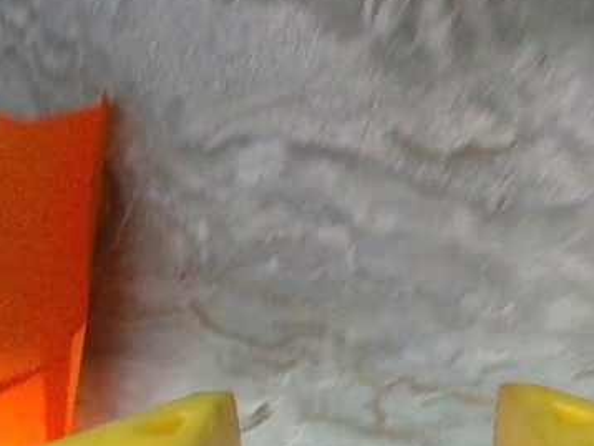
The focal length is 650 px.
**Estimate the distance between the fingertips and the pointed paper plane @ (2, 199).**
8.1 inches

